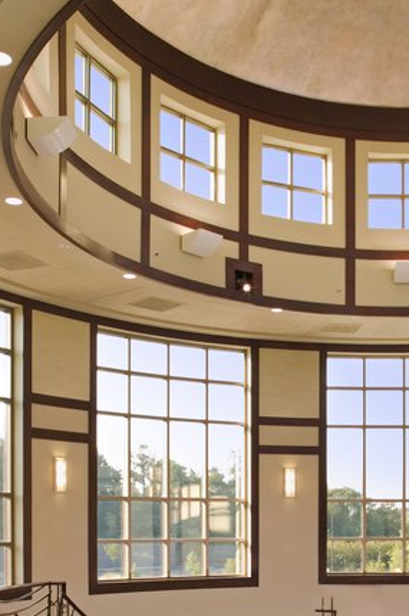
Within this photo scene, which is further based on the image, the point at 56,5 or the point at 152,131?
the point at 152,131

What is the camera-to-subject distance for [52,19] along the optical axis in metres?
4.70

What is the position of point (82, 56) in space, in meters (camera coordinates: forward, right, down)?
(9.37, -1.29, -2.67)

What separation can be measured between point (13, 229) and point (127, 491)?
4333 millimetres

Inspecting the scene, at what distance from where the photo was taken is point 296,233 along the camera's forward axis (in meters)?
11.3

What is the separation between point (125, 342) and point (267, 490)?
2.84 meters

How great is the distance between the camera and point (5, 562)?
9.49 m

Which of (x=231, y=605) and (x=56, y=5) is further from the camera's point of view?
(x=231, y=605)

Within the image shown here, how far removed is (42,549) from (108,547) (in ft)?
3.34

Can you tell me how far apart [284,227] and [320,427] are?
2895mm

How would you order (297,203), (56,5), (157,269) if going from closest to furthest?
(56,5) → (157,269) → (297,203)

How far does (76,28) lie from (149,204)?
2050mm

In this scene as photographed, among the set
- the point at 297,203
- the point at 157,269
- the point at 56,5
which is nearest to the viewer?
the point at 56,5

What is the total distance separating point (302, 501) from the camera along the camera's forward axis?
11601mm

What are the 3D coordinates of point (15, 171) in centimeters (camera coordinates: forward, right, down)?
(642, -138, -99)

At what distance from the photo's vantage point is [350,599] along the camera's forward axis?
37.0ft

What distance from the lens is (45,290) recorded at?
32.0ft

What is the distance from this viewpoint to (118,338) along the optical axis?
1106 cm

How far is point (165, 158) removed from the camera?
1057cm

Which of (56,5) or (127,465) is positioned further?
(127,465)

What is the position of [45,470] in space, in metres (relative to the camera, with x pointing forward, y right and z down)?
(9.92, -1.86, 1.91)

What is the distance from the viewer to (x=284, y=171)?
37.9 ft

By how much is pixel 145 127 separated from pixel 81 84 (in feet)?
3.48
